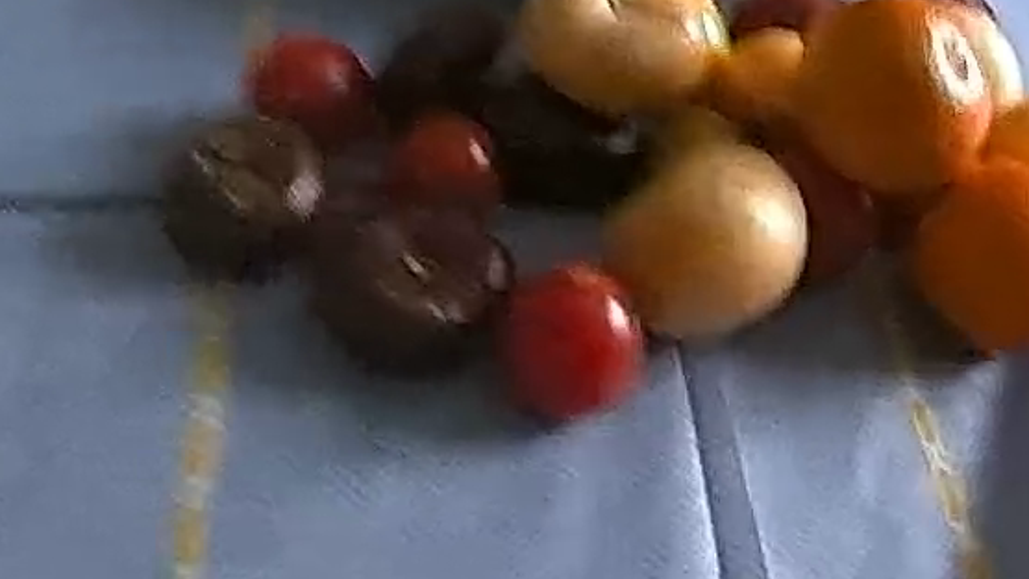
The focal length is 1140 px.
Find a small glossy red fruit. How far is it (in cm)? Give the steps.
Location: (569, 328)
Edge pixels: (547, 272), (593, 411)
Size in pixels = √((593 - 547)² + (411 - 272)²) = 146 px
True size ≈ 2.9 cm
Distance from the camera = focal length × true size / size in pixels = 1140 × 2.9 / 146 = 22.6 cm
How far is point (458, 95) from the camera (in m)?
0.277
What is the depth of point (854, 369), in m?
0.255
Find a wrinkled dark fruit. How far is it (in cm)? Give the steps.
Location: (239, 185)
Edge pixels: (163, 197), (322, 197)
Size in pixels = 322 - 163 = 159 px
True size ≈ 3.7 cm
Distance from the camera = focal length × true size / size in pixels = 1140 × 3.7 / 159 = 26.5 cm
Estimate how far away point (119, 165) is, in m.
0.278
